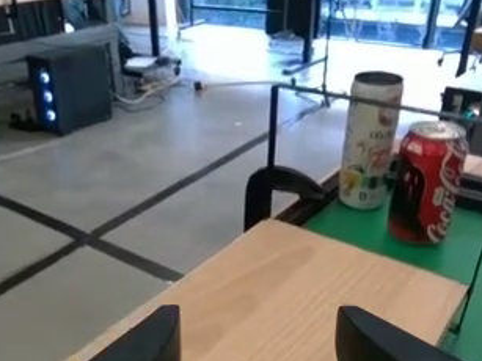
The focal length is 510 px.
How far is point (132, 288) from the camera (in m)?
1.809
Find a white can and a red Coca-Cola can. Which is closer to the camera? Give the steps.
White can: at (372, 120), depth: about 58.8 cm
Red Coca-Cola can: at (432, 149), depth: about 52.3 cm
Compare the depths: 52.3 < 58.8
Closer to the camera: red Coca-Cola can
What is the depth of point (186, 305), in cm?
41.8
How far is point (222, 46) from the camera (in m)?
4.832
